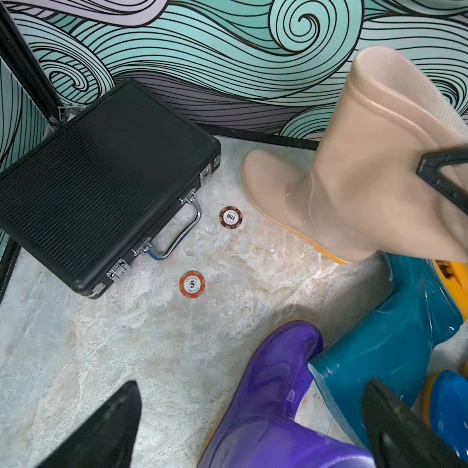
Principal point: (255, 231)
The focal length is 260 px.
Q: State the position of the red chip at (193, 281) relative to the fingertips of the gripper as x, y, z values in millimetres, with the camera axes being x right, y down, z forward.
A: (-94, 13, 322)
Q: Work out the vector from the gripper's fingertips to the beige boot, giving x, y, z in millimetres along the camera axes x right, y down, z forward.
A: (100, -77, 142)
